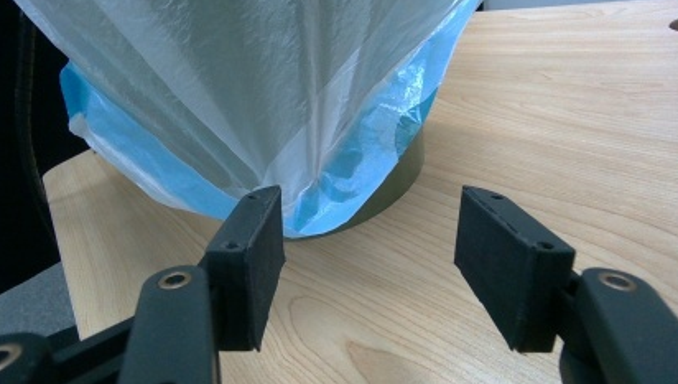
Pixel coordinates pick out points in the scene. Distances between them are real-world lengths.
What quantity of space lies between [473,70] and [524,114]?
4.44 inches

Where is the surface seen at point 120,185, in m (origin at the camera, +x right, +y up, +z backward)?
(-0.228, 0.007, -0.373)

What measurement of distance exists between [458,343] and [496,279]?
7.8cm

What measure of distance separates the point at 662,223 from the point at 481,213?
13.9cm

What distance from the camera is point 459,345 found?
0.478 ft

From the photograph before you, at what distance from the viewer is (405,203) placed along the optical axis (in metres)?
0.23

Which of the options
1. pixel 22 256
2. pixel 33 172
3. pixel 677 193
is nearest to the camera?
pixel 677 193

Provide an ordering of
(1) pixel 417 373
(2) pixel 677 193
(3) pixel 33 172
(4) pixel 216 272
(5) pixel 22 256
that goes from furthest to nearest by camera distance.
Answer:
(5) pixel 22 256, (3) pixel 33 172, (2) pixel 677 193, (1) pixel 417 373, (4) pixel 216 272

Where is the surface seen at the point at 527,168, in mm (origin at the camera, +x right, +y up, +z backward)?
(117, 14, -221)

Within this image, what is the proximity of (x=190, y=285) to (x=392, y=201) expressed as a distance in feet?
0.57

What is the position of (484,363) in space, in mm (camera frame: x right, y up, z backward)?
(56, -66, -137)

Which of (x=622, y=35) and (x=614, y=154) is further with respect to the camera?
(x=622, y=35)

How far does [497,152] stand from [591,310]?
0.655 feet

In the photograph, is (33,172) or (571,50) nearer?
(571,50)

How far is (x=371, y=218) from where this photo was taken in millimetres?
223

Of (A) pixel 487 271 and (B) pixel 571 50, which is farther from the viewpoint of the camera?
(B) pixel 571 50

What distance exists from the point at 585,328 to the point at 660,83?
0.29m

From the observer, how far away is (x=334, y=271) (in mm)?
196

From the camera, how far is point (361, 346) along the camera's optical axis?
0.15 meters

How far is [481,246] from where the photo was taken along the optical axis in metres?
0.09

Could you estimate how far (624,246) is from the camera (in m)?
0.16

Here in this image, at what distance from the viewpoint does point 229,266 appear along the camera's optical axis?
2.77 inches

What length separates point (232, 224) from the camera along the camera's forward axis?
0.266ft
